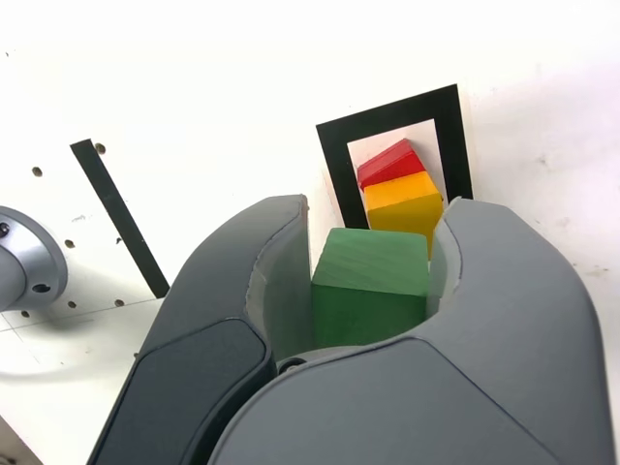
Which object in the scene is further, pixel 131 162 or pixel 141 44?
pixel 131 162

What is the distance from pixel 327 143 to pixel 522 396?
238 millimetres

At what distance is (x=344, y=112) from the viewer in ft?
0.86

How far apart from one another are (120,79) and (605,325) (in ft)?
1.41

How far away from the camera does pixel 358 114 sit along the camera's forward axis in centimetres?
26.3

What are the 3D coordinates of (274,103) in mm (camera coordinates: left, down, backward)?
(23, -91, -266)

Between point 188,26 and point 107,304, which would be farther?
point 107,304

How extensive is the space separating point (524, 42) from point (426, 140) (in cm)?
8.1

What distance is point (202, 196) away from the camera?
30.2 centimetres

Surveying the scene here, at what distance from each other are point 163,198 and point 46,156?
10.0 centimetres

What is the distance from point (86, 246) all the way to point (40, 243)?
0.123ft

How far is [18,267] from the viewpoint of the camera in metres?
0.32

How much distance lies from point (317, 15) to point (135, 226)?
218 millimetres

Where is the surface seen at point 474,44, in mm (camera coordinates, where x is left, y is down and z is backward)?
(-106, -120, -237)

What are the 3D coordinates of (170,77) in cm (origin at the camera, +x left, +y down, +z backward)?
(9.7, -11.1, -26.6)

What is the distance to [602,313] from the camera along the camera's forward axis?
307 mm

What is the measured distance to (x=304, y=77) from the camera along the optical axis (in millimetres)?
256

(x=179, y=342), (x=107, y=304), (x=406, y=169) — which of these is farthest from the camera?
(x=107, y=304)

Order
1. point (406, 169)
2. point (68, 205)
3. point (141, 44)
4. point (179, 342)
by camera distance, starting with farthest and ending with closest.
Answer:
1. point (68, 205)
2. point (141, 44)
3. point (406, 169)
4. point (179, 342)

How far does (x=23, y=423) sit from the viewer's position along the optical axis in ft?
1.51

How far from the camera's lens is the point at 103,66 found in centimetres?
26.8

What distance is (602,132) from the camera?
0.820ft

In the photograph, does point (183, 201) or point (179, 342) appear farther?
point (183, 201)
